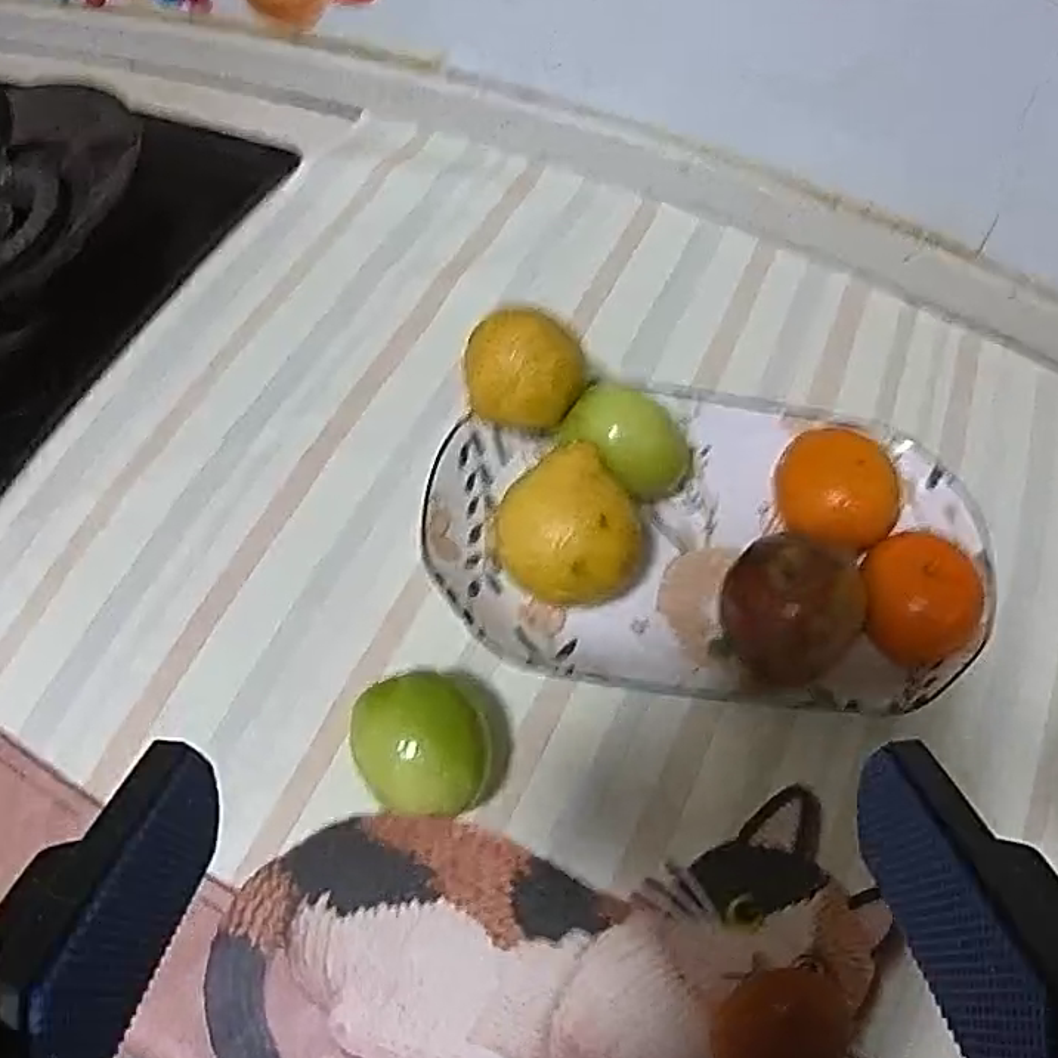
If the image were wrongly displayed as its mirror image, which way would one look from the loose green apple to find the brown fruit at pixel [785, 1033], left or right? left
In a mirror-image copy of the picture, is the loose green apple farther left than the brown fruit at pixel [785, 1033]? no
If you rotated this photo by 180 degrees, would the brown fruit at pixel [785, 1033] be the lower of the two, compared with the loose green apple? no
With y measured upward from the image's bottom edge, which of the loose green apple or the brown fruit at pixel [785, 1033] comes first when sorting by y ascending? the brown fruit
